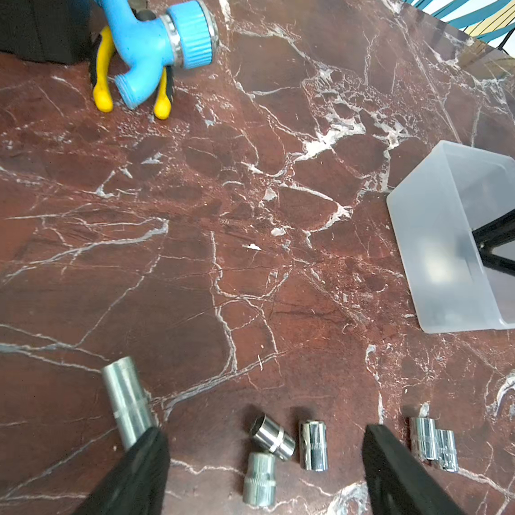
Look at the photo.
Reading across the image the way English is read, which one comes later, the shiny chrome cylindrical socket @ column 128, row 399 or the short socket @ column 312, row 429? The short socket.
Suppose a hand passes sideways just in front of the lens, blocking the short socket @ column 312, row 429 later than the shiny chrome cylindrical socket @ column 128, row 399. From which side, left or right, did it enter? Left.
